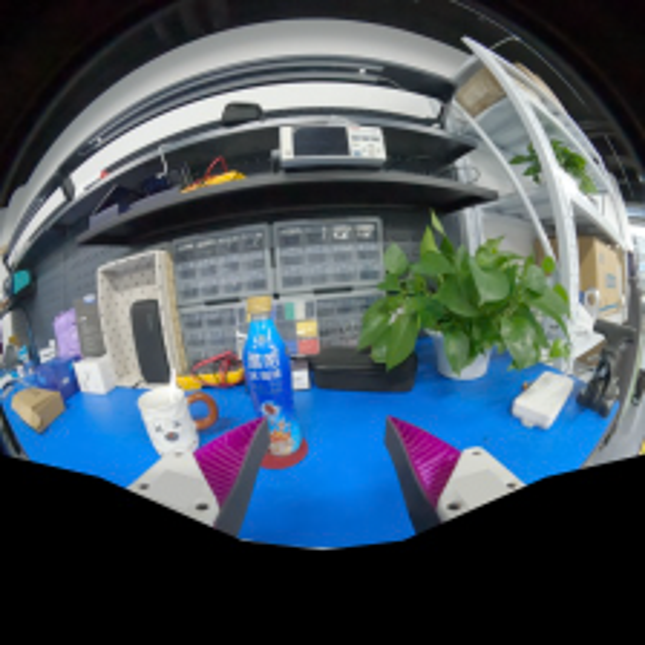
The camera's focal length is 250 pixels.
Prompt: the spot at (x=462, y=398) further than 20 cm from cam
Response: yes

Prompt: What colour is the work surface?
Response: The work surface is bright blue.

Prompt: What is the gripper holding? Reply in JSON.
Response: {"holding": null}

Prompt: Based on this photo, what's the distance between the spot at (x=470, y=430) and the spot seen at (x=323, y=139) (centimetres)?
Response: about 57.4 cm

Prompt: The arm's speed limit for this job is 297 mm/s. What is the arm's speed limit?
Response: The arm's speed limit is 297 mm/s.

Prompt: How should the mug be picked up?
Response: Grip it by the handle or around its body and keep it upright in case there is something inside.

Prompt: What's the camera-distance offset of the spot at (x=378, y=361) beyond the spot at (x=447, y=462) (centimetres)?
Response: about 34.2 cm

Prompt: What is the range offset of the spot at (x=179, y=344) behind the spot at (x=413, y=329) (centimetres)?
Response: about 20.1 cm

